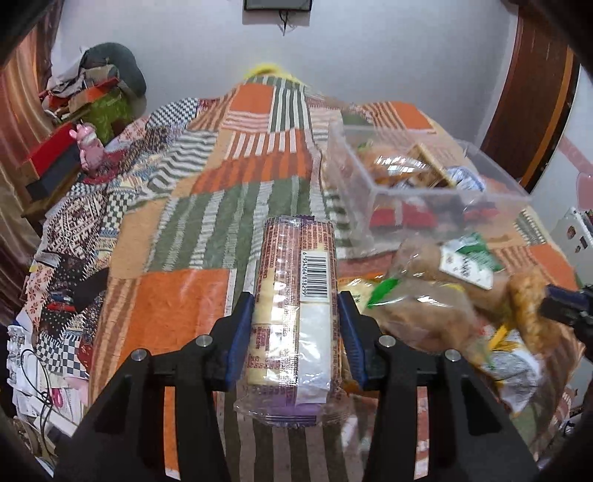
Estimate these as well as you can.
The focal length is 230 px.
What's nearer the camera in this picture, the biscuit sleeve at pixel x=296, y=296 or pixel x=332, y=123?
The biscuit sleeve at pixel x=296, y=296 is nearer.
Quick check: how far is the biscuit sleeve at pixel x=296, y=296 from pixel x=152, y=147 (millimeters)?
Straight line: 900 millimeters.
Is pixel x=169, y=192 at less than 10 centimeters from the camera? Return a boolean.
False
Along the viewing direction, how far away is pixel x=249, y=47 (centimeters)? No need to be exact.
Its depth is about 103 centimeters.
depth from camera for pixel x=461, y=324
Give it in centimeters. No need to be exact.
Looks like 11 centimeters.
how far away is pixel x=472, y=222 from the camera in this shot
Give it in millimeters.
About 202 millimeters.
